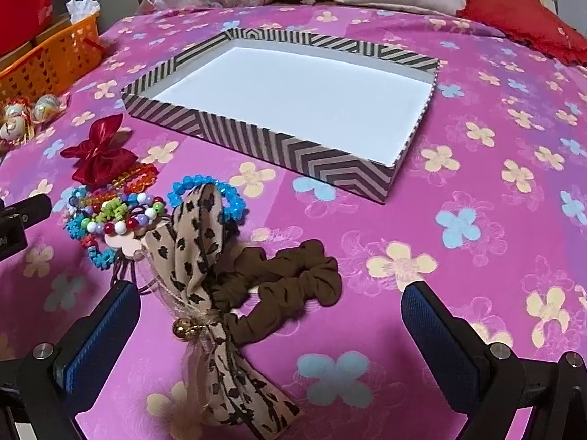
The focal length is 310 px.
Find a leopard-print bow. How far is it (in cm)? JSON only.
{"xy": [225, 389], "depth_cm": 12.9}
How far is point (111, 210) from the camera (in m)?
0.242
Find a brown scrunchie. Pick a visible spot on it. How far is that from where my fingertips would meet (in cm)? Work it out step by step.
Where the fingertips would meet: pixel (268, 281), depth ≈ 12.9 cm
Brown scrunchie: pixel (298, 275), depth ≈ 17.7 cm
Forward = object depth − fingertip depth = 17.7 − 12.9 = 4.8 cm
Right of the fingertips ≈ 1.8 cm
Down from the fingertips ≈ 1.0 cm
Straight-line distance = √(forward² + right² + down²) = √(4.8² + 1.8² + 1.0²) = 5.2 cm
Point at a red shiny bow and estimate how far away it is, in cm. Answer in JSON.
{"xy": [102, 162], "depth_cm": 28.1}
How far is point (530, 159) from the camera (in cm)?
23.0
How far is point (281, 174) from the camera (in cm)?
25.7
